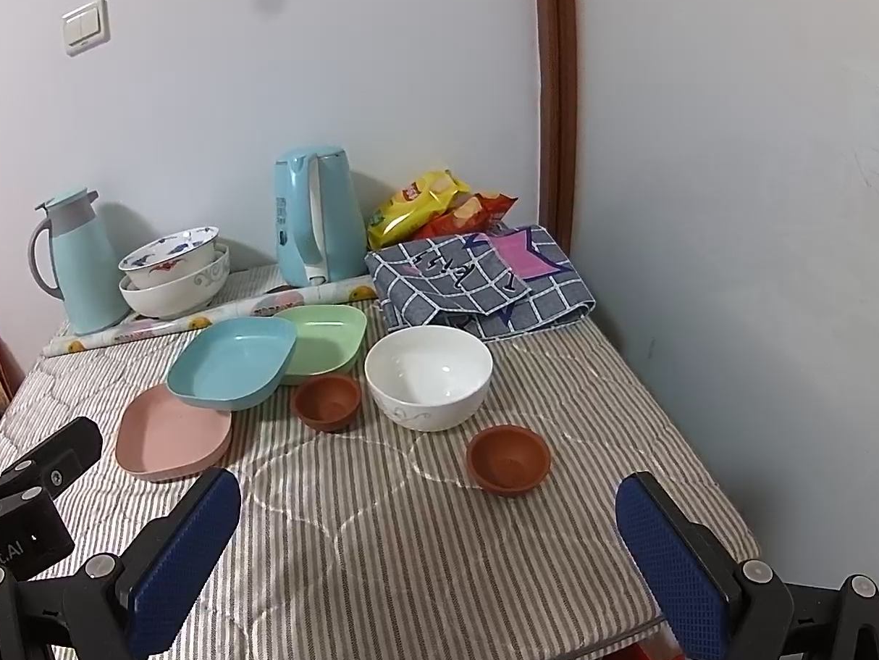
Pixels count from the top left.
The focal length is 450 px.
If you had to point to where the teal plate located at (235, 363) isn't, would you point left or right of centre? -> Right.
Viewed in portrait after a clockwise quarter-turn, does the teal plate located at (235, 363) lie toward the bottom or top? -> Top.
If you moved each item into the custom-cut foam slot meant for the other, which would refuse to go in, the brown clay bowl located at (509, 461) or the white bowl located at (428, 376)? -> The white bowl.
